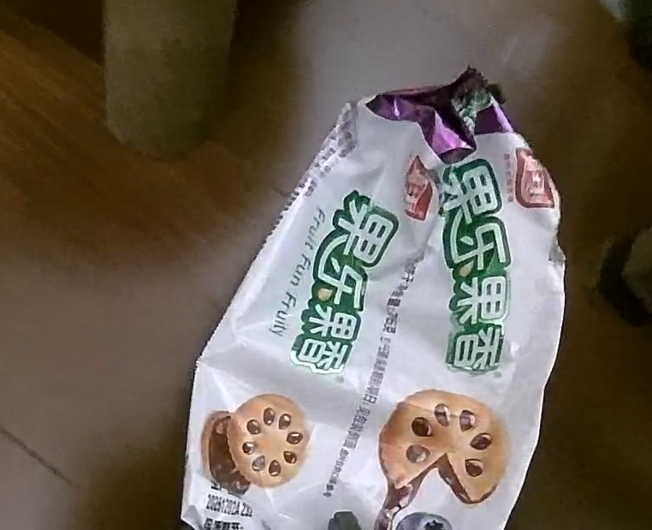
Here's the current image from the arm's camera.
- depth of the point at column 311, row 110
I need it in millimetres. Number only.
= 272
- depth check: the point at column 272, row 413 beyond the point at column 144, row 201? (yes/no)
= No
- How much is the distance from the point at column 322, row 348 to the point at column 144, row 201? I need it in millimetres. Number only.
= 108
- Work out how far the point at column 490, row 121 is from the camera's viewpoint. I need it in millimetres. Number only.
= 196
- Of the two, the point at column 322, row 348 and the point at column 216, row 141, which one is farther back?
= point at column 216, row 141
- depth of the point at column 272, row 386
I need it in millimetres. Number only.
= 171
